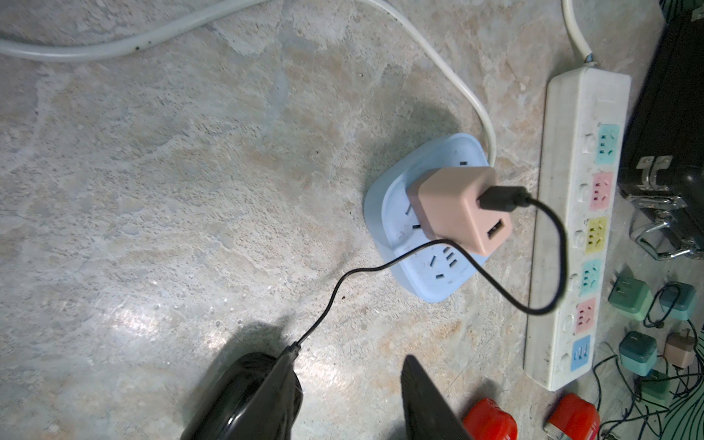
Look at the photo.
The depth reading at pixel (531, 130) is 24.0 centimetres.
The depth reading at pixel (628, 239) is 34.1 centimetres.
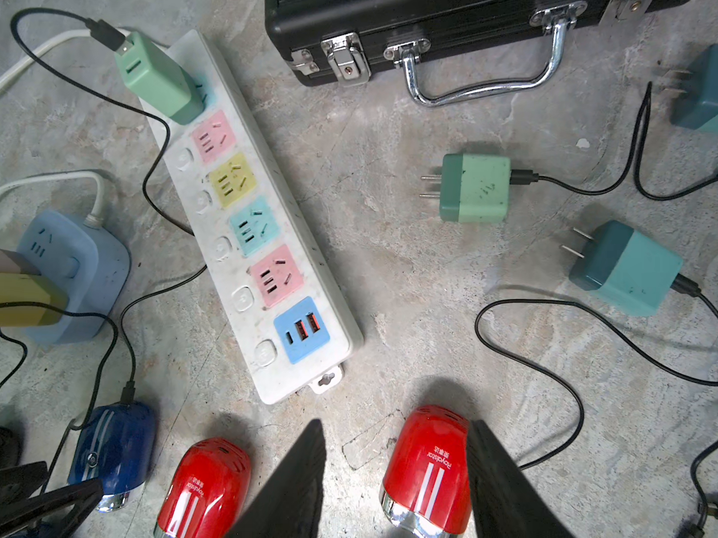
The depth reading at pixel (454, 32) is 21.4 centimetres.
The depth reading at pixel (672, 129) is 18.9 centimetres.
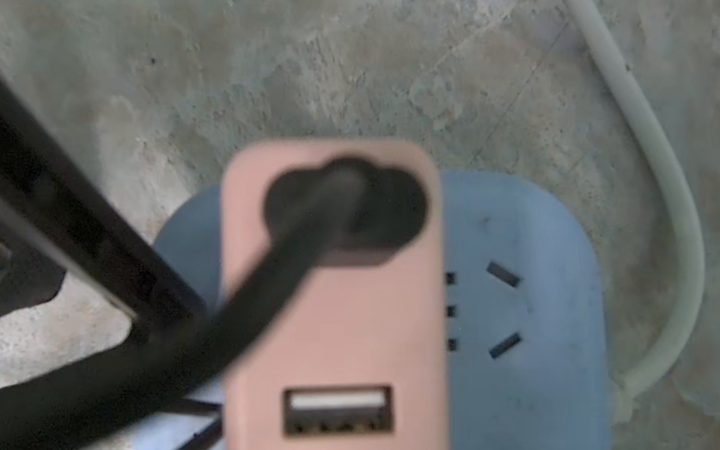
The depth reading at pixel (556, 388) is 10.6 centimetres.
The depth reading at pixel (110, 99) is 12.4 centimetres.
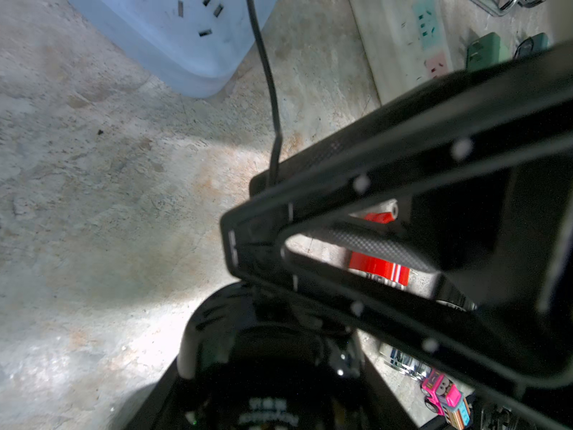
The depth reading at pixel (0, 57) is 10.0 centimetres.
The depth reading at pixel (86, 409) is 11.7 centimetres.
